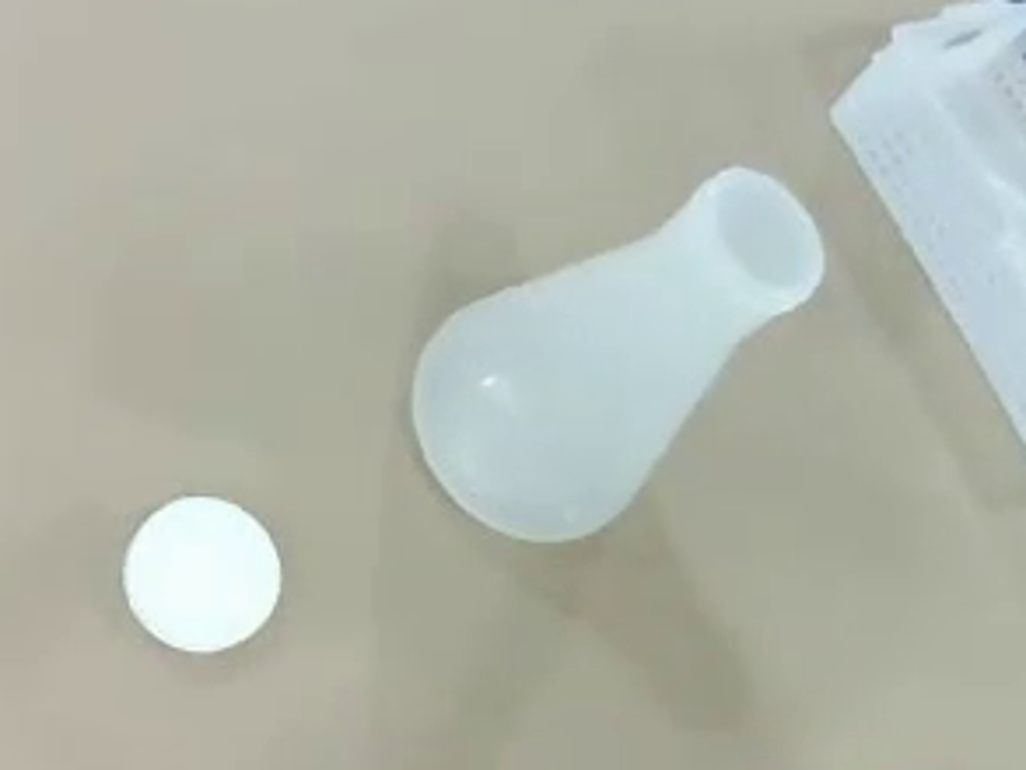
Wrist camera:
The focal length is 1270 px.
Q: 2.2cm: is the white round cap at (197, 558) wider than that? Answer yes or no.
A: yes
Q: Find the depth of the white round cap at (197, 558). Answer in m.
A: Around 0.421m.
